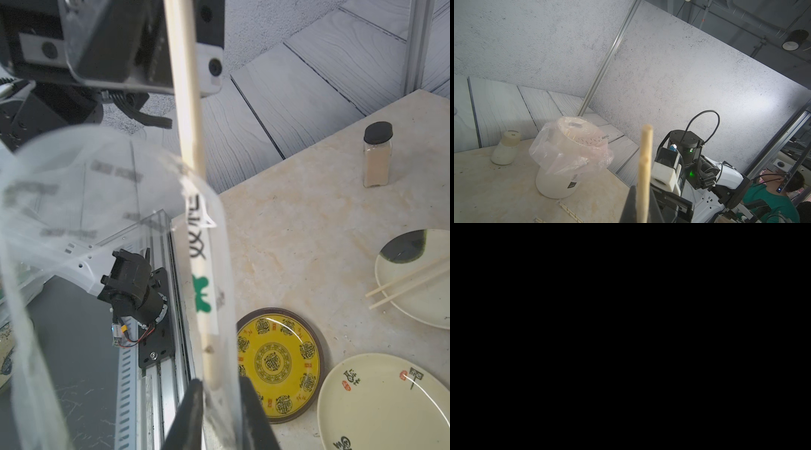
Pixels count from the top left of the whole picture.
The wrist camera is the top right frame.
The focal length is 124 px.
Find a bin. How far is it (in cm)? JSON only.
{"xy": [550, 183], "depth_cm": 42.8}
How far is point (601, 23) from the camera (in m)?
0.644
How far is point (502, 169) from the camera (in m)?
0.435
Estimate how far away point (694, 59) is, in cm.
69.5
